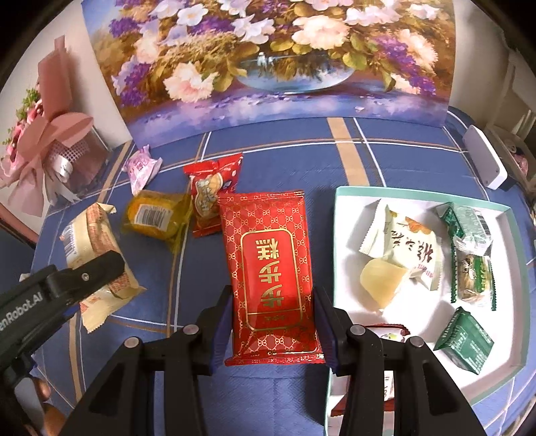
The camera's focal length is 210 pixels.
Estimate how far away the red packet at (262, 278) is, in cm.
12.1
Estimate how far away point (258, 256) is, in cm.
11.9
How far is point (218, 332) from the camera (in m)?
0.076
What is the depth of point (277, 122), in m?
0.290
